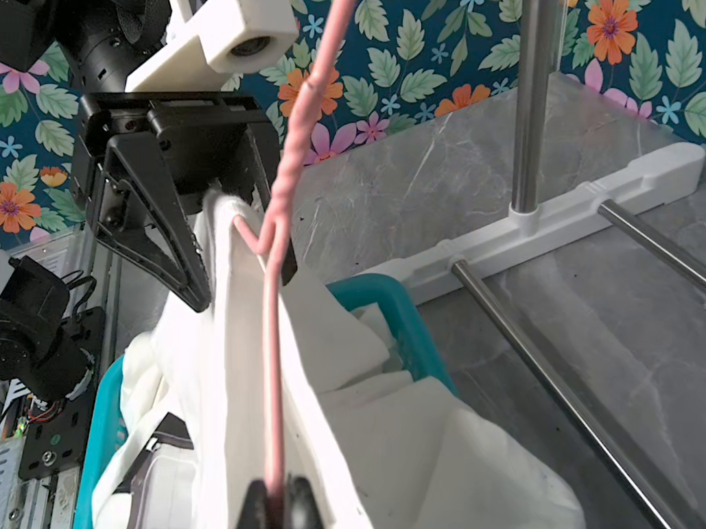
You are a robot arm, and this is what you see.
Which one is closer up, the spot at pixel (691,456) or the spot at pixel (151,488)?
the spot at pixel (151,488)

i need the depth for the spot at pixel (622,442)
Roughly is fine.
40 centimetres

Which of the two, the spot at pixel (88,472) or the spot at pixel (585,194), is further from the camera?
the spot at pixel (585,194)

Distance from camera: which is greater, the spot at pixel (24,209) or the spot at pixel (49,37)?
the spot at pixel (24,209)

